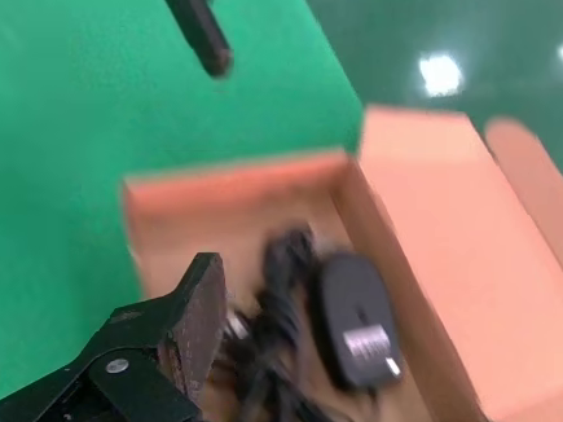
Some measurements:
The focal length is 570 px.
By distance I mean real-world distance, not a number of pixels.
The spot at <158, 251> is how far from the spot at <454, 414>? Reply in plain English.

Between the spot at <454, 414> and the spot at <158, 251>, the distance is 23.7 centimetres.

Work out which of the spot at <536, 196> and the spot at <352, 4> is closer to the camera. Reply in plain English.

Of the spot at <536, 196> and the spot at <352, 4>, the lower depth value goes to the spot at <536, 196>.

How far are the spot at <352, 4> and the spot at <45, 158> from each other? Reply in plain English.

Straight-line distance, the spot at <352, 4> to the spot at <45, 158>: 38.2 centimetres.

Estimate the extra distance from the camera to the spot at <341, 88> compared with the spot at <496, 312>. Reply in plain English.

The depth of the spot at <341, 88> exceeds that of the spot at <496, 312> by 15.9 centimetres.

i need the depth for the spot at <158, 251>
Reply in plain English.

From the viewpoint of this photo, the spot at <158, 251> is 42.1 centimetres away.

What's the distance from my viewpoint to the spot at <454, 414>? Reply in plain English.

The spot at <454, 414> is at a depth of 36.3 centimetres.

